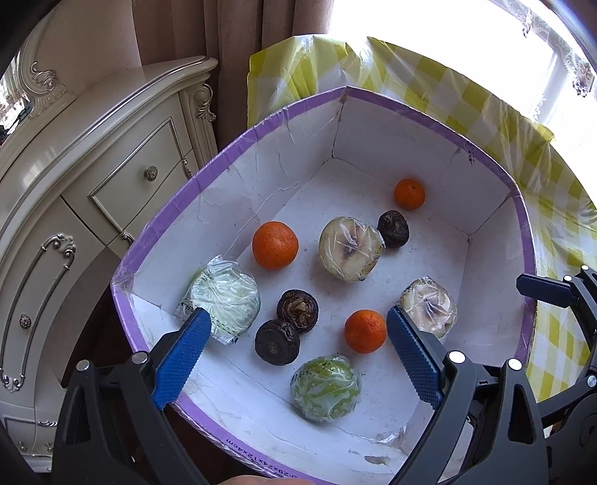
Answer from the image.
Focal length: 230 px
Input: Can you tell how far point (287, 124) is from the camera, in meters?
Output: 0.192 m.
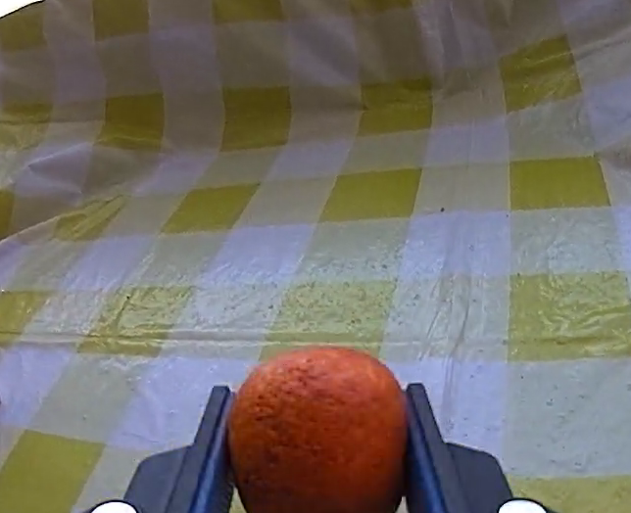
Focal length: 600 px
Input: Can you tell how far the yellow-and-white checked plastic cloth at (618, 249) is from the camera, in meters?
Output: 0.271 m.
